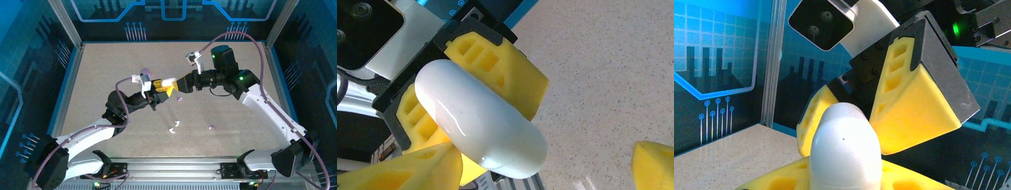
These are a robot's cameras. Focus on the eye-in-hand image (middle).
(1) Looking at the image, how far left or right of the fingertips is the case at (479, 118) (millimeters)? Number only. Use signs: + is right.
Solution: -22
